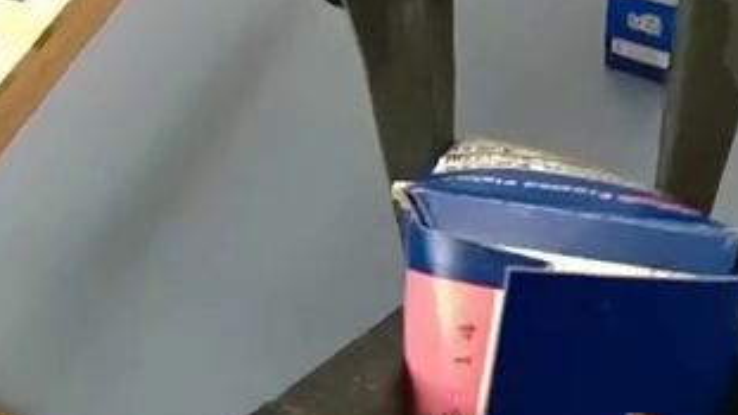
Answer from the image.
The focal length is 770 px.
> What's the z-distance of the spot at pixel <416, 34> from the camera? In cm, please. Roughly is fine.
13
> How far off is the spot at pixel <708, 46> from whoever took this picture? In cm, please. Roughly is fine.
12
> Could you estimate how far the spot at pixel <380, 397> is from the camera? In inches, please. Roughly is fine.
3
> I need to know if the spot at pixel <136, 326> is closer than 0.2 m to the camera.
no
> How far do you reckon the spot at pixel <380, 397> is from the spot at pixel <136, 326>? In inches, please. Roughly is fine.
14
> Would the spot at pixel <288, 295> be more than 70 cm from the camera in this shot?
no
